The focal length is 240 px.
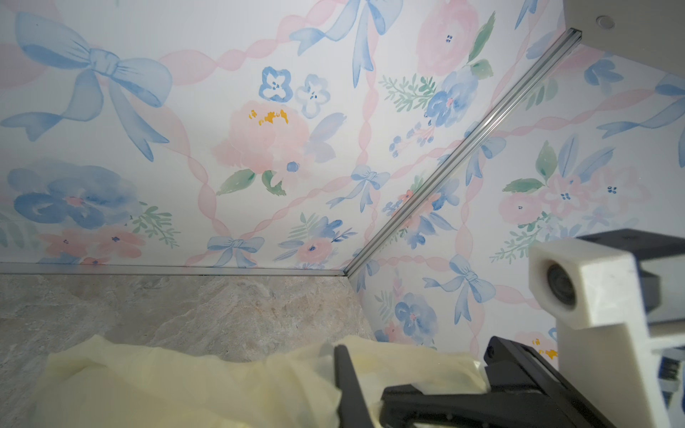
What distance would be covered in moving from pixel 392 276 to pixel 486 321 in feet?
1.046

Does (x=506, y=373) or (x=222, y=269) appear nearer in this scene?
(x=506, y=373)

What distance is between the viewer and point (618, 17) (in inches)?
19.05

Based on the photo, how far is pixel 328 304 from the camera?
80.3 centimetres

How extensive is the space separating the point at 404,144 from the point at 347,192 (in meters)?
0.202

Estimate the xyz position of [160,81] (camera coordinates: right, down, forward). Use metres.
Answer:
(-0.257, -0.186, 0.348)

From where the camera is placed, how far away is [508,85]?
2.260 ft

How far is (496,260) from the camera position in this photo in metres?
0.678

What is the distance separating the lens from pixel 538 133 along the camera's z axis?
2.154 feet

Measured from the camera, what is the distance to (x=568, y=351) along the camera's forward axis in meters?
0.125

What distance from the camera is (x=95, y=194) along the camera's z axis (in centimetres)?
40.7

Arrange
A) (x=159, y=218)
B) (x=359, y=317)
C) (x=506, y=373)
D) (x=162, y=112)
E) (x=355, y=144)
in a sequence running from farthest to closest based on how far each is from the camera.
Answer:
(x=359, y=317) → (x=355, y=144) → (x=159, y=218) → (x=162, y=112) → (x=506, y=373)

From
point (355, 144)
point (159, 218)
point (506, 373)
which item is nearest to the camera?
point (506, 373)

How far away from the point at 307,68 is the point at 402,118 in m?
0.281

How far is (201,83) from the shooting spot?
0.371 m

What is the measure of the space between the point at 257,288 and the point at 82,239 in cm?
37.1

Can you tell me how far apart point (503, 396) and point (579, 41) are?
2.956 ft

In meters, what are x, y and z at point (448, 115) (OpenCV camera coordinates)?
(0.312, -0.268, 0.668)

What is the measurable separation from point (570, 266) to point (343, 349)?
0.100 meters

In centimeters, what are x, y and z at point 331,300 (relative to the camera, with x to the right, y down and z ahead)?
(-1.9, 26.5, 82.6)

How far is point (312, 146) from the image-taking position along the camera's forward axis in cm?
54.2

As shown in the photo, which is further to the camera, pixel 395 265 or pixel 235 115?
pixel 395 265
